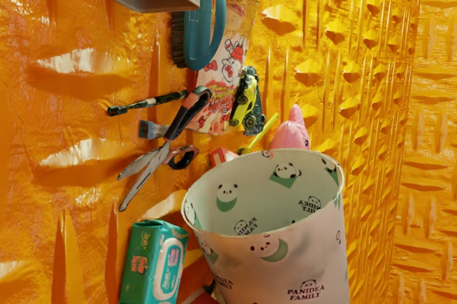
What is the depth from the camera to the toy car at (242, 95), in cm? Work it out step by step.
Edge pixels: (252, 74), (237, 126)
Actual span across the line of sight ≈ 8.8 cm
Apparent span = √((252 - 237)² + (126 - 74)²) = 54 px
Focal length ≈ 600 px
Distance from the camera = focal length · actual span / apparent span = 600 · 8.8 / 54 = 97.8 cm
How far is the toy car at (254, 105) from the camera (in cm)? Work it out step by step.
Edge pixels: (244, 67), (255, 135)
Actual span across the line of sight ≈ 12.0 cm
Apparent span = √((255 - 244)² + (135 - 67)²) = 69 px
Distance from the camera = focal length · actual span / apparent span = 600 · 12.0 / 69 = 104.3 cm
